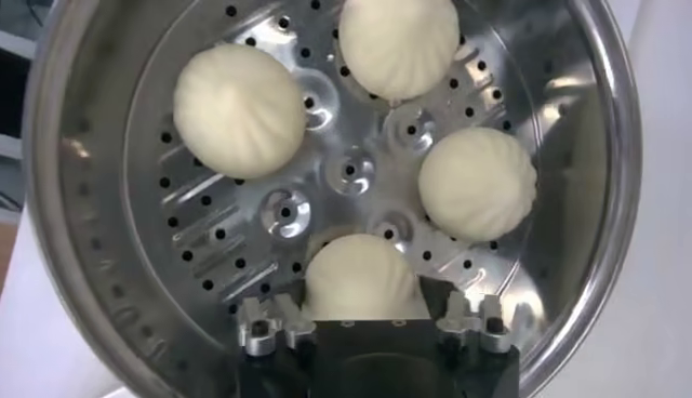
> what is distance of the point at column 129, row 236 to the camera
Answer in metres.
0.208 metres.
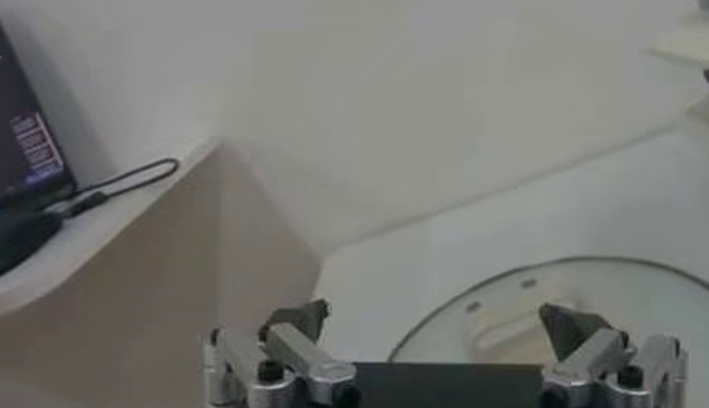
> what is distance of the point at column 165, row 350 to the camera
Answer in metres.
0.846 metres.
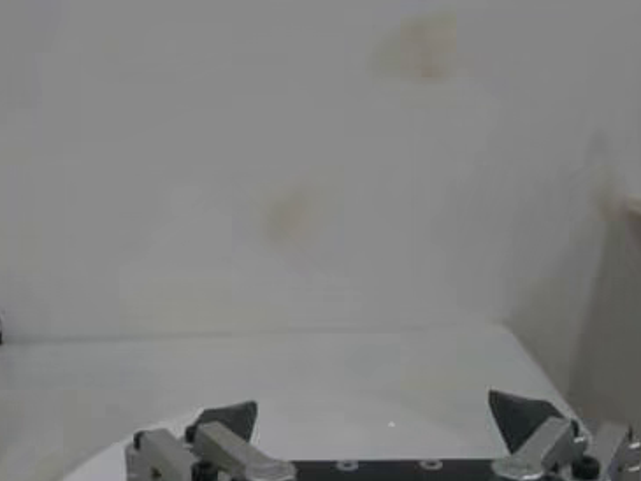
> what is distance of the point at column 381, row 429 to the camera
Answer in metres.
0.475 metres.
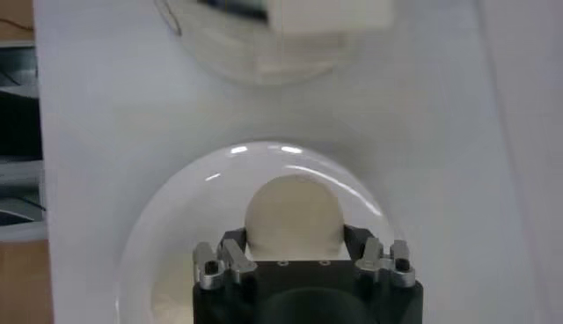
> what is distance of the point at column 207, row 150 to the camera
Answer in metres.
0.349 metres.
